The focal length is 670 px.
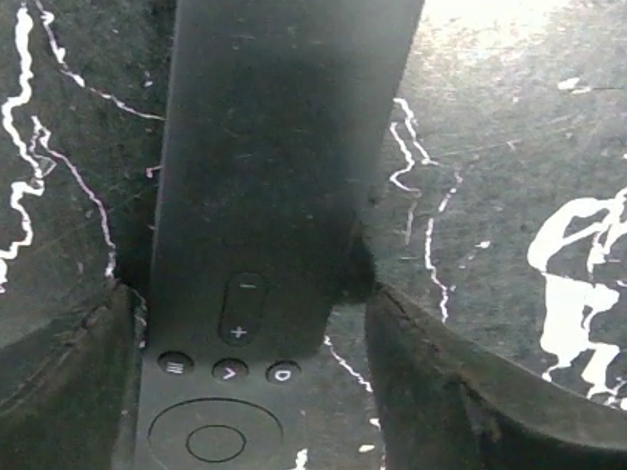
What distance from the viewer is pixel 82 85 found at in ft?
0.386

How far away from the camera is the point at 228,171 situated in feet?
0.388

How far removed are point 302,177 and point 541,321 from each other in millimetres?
80

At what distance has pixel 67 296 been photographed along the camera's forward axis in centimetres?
14.6

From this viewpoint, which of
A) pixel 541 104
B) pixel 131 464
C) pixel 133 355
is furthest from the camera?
pixel 131 464

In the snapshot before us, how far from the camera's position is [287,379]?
15.1cm

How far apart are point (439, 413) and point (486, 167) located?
6.3 cm

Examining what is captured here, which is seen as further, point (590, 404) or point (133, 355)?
point (133, 355)

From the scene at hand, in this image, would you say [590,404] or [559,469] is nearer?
[559,469]

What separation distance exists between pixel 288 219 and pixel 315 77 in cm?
2.9

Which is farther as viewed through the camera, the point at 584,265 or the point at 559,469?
the point at 584,265

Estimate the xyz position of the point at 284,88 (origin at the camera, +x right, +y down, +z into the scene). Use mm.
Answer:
(-5, -24, 110)

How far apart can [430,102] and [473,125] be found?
1.1cm

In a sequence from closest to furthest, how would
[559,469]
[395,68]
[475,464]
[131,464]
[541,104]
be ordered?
[559,469], [475,464], [395,68], [541,104], [131,464]

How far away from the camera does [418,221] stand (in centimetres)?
14.5

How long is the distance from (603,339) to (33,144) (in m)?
0.142

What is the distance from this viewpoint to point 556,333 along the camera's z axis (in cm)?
17.0

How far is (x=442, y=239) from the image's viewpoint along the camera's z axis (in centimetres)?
14.9

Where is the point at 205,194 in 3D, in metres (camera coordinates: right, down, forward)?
(-0.020, -0.007, 0.120)

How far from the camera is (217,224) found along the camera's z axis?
12.5cm

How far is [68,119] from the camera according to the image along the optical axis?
121 millimetres

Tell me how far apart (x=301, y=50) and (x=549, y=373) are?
0.382ft

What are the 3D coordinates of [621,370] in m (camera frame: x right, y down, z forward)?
(0.080, 0.035, 0.181)
